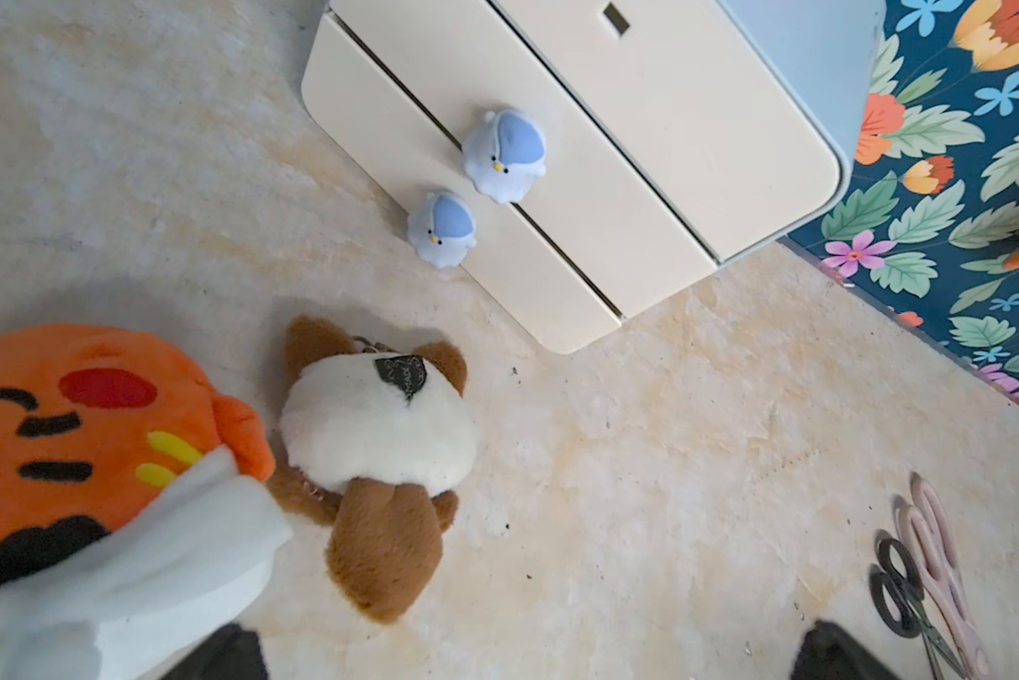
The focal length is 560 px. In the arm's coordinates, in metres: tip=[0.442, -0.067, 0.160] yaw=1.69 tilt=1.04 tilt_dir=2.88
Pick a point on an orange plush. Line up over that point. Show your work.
Orange plush: pixel (12, 471)
Spot straight below the gripper: (323, 639)
Gap right in the picture ≈ -0.091 m
Gap up in the picture ≈ 0.033 m
Picture right, in the arm's axes = (cos(yaw), sin(yaw)) = (cos(1.69), sin(1.69)) = (-0.119, 0.993)
Picture up, in the arm's axes = (-sin(yaw), cos(yaw)) = (-0.993, -0.119)
Move = gap right × picture right + gap up × picture up = -0.091 × (-0.119, 0.993) + 0.033 × (-0.993, -0.119) = (-0.022, -0.094) m
New position = tip + move = (0.442, -0.067) + (-0.022, -0.094) = (0.420, -0.161) m
Length of the move = √((-0.022)² + (-0.094)²) = 0.097 m
Lined up before moving (within 0.02 m)? 0.097 ≥ 0.02, so no
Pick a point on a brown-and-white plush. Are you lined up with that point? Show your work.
Brown-and-white plush: pixel (379, 454)
Spot straight below the gripper: (323, 639)
Gap right in the picture ≈ 0.000 m
Gap up in the picture ≈ 0.054 m
Picture right, in the arm's axes = (cos(yaw), sin(yaw)) = (cos(1.69), sin(1.69)) = (-0.119, 0.993)
Picture up, in the arm's axes = (-sin(yaw), cos(yaw)) = (-0.993, -0.119)
Move = gap right × picture right + gap up × picture up = 0.000 × (-0.119, 0.993) + 0.054 × (-0.993, -0.119) = (-0.054, -0.006) m
New position = tip + move = (0.442, -0.067) + (-0.054, -0.006) = (0.388, -0.073) m
Length of the move = √((-0.054)² + (-0.006)²) = 0.054 m
Lined up (within 0.02 m)? 0.054 ≥ 0.02, so no
